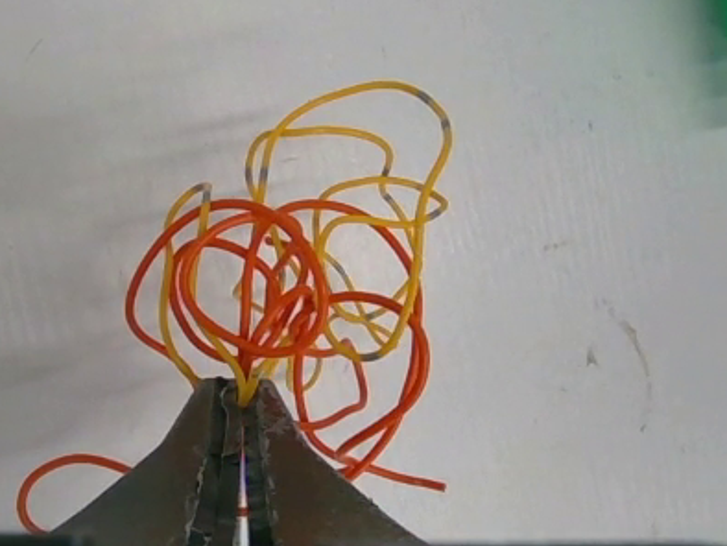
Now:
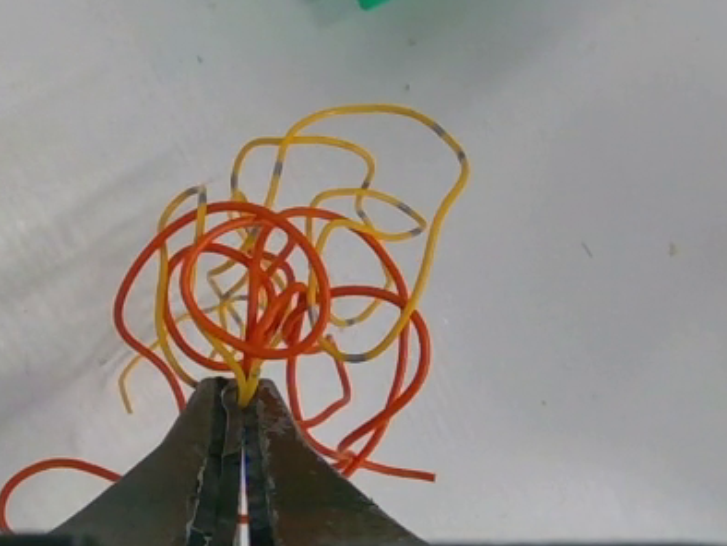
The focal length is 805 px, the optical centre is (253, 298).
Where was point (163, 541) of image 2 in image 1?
on the gripper
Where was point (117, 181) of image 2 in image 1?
[479, 222]
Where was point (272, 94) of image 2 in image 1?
[649, 180]
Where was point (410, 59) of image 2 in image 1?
out of view
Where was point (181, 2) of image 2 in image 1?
[590, 66]
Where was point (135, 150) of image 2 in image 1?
[505, 197]
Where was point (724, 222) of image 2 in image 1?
out of view
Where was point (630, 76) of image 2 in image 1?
out of view
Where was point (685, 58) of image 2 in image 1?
out of view
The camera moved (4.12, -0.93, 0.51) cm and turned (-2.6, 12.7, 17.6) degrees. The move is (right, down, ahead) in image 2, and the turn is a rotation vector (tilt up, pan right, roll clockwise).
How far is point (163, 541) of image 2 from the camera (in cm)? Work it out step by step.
Match in image 1: it moves with the camera, so can't triangulate
Depth ≈ 7.6 cm
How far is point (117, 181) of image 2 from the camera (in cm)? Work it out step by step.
Match in image 1: (479, 222)
Lens distortion: small
Without the rotation = (479, 222) rotated by (2.6, -12.7, -17.6) degrees = (261, 152)
Shift in x = 261 - 117 = 144 px
Pixels from centre = 261 - 253 = 8 px
Depth = (focal length · move right - pixels from centre · move ahead) / shift = (805 · 4.12 - 8 · 0.51) / 144 = (3316.6 - 4.08) / 144 = 3312.52 / 144 = 23.0 cm
